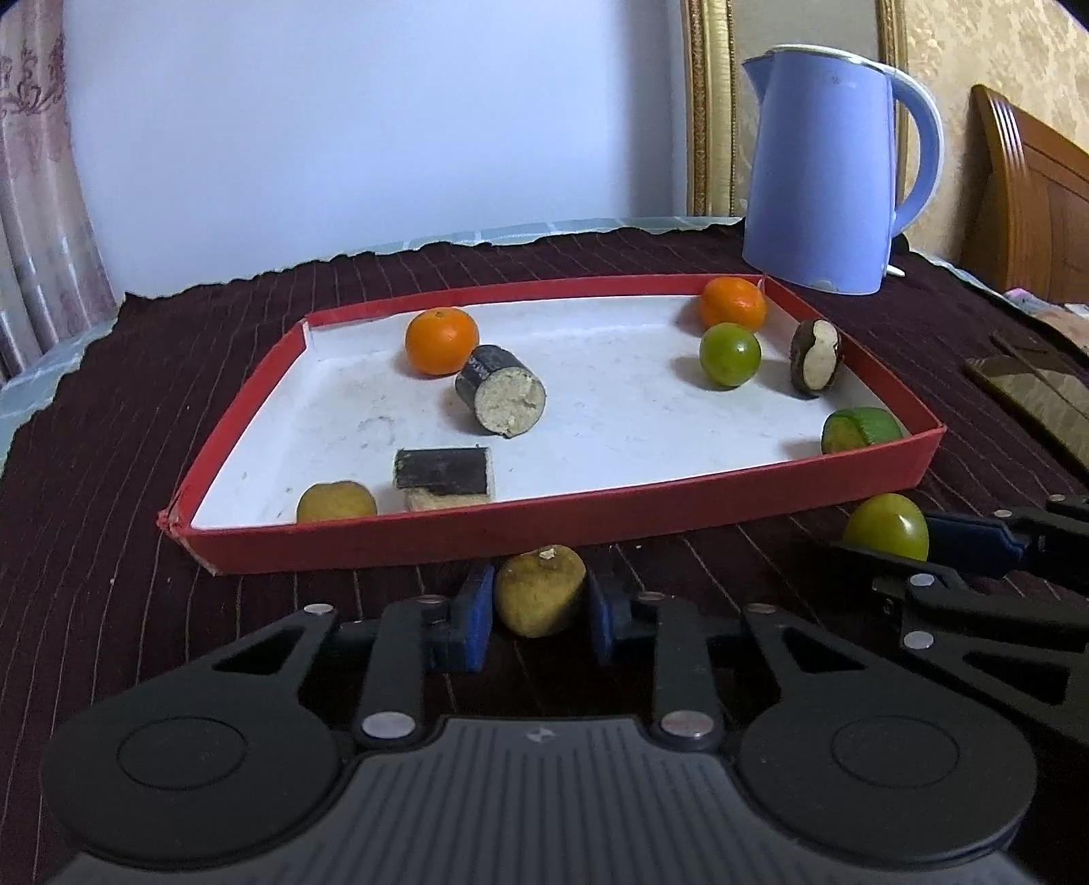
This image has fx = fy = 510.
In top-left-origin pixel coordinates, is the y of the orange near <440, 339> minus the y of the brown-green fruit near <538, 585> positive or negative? negative
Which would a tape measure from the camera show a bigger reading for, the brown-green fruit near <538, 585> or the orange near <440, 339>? the orange
